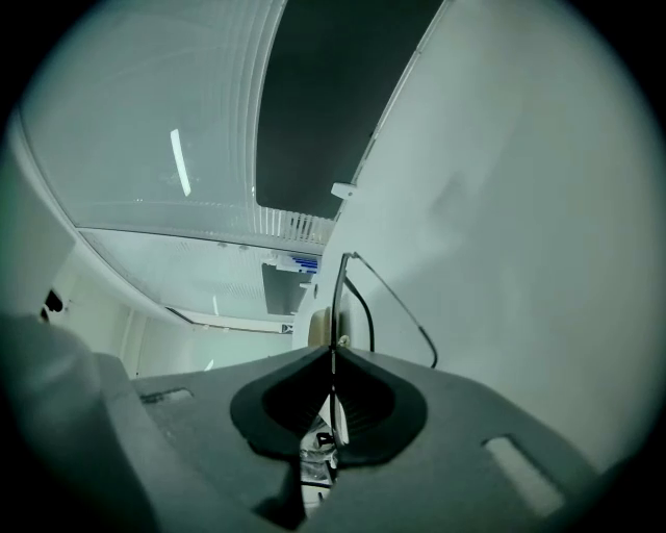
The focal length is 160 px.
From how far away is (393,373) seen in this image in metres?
0.064

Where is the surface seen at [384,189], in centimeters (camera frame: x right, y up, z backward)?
(8.9, 13.8, -25.9)

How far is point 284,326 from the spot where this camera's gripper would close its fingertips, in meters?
1.404

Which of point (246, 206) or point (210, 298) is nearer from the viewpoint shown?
point (246, 206)

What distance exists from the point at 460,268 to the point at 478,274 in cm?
1.9

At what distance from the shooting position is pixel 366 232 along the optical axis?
0.310 metres

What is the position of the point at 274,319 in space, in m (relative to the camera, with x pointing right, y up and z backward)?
(-0.614, -0.532, -1.494)

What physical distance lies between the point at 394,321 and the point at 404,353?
0.144 feet

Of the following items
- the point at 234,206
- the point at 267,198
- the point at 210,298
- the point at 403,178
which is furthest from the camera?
the point at 210,298

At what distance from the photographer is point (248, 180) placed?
391 millimetres

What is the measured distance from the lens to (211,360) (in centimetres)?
179.5

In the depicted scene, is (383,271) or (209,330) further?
(209,330)

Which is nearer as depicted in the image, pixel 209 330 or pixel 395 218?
pixel 395 218

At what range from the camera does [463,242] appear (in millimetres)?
121

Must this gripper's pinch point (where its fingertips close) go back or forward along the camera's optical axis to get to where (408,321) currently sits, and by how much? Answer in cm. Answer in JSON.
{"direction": "forward", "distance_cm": 6.9}

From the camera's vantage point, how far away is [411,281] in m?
0.181

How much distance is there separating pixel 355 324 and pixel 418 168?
28.9cm

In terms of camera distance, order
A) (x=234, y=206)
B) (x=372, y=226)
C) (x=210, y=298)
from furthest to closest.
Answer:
(x=210, y=298) > (x=234, y=206) > (x=372, y=226)

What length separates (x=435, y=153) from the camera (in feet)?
0.492

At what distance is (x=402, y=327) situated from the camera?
18.3cm

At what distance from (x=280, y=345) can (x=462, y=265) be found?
261.4 centimetres

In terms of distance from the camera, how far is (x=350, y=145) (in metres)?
0.294

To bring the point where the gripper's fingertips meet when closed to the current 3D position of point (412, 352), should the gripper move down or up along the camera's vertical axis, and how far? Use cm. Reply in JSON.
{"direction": "down", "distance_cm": 4.7}

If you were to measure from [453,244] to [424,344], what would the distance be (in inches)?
4.25

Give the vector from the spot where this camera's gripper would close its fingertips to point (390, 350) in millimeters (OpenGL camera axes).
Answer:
(84, -62, -89)

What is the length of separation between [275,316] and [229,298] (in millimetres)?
528

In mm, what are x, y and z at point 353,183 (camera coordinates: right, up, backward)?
(48, 216, -380)
